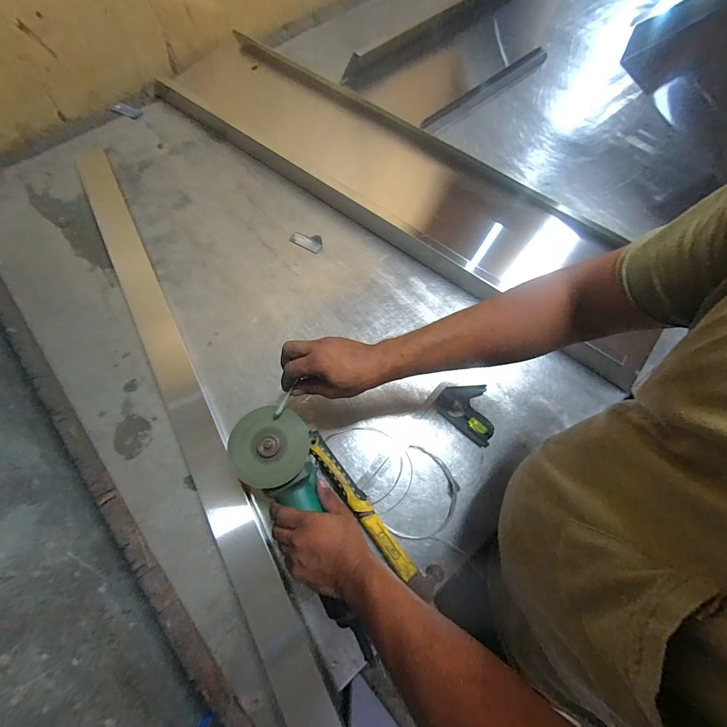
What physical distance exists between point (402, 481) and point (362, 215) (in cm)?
51.7

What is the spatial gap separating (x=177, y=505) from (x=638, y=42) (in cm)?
110.5

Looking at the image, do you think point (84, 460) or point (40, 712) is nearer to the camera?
point (40, 712)

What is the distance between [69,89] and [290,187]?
0.55m

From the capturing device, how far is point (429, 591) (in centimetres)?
45.7

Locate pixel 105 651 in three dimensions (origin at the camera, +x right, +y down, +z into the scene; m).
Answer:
(-0.315, 0.352, 0.414)

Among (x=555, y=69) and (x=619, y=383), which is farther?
(x=555, y=69)

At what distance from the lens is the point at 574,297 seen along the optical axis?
1.140 feet

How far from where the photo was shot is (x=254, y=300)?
618mm

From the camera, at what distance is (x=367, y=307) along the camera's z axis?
2.036 feet

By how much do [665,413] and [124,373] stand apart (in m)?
0.68

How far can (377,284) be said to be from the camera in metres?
0.64

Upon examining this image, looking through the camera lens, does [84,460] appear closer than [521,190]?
Yes

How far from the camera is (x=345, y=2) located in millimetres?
959

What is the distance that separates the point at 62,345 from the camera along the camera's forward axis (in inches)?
22.58

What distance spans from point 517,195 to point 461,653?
775 millimetres

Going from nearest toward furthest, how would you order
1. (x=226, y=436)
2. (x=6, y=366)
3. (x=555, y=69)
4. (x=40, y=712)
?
(x=40, y=712) < (x=226, y=436) < (x=6, y=366) < (x=555, y=69)

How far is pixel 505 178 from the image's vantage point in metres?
0.71

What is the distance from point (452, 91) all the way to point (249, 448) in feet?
4.39

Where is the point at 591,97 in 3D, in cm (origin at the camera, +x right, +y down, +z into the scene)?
(57.6, -67.5, 85.7)

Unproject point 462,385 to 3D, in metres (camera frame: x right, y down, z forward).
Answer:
(0.163, 0.036, 0.557)

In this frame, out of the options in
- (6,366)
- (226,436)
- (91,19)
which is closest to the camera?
(226,436)

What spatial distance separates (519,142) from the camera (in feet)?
2.57
